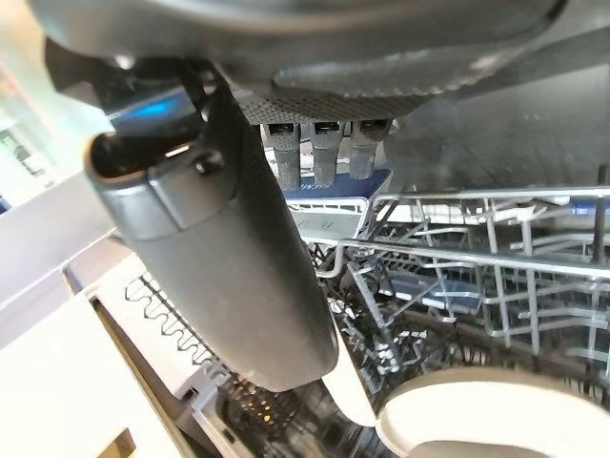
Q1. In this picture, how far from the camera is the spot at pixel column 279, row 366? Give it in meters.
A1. Maybe 0.087 m.

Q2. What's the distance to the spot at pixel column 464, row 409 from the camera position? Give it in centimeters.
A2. Estimated at 26.5 cm.

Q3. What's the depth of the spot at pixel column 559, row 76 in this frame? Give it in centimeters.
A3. It's about 14.5 cm away.

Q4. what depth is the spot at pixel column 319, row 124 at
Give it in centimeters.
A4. It's about 12.5 cm away.

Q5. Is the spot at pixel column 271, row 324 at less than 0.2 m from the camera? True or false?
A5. true

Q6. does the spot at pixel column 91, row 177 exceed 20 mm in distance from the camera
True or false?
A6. true

